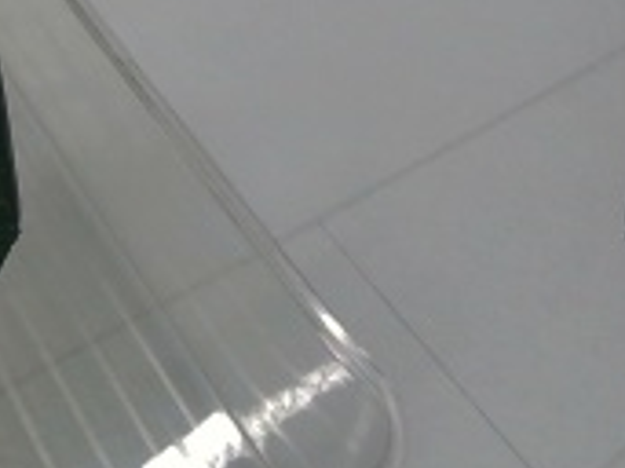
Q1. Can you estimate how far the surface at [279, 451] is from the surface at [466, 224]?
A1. About 3 inches

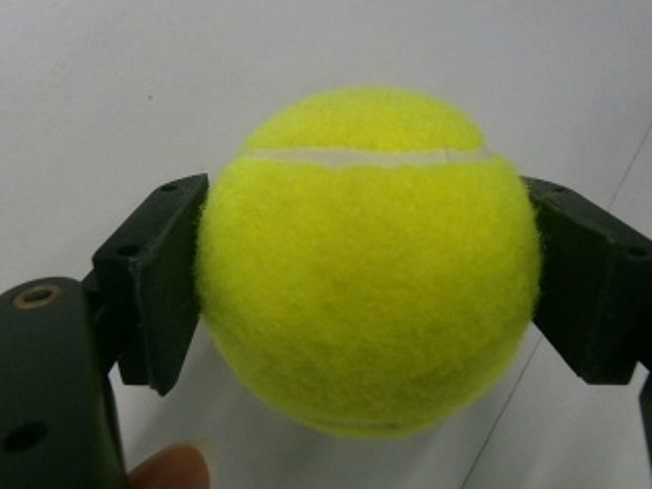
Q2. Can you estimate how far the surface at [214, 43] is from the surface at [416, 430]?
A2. About 5 inches

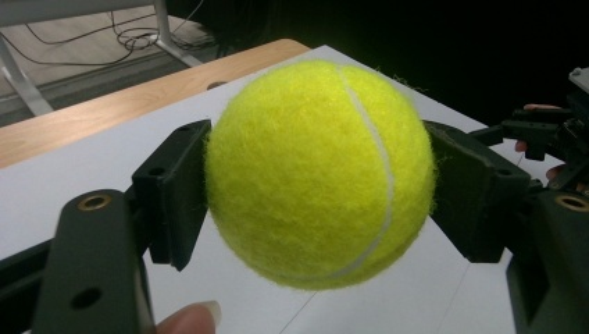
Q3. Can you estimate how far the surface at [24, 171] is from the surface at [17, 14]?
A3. About 60 inches

